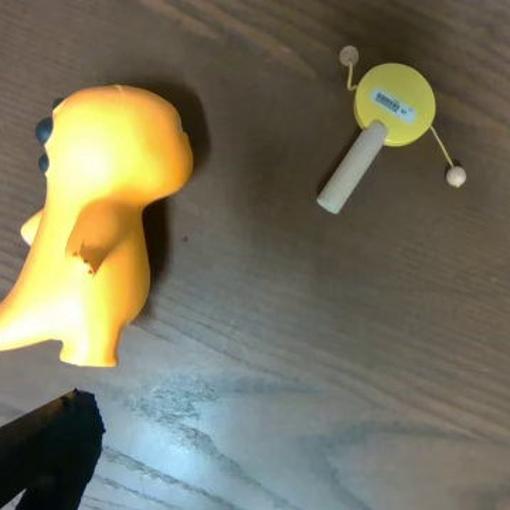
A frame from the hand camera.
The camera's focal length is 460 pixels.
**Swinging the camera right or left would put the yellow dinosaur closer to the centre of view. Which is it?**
left

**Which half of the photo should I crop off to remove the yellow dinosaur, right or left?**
left

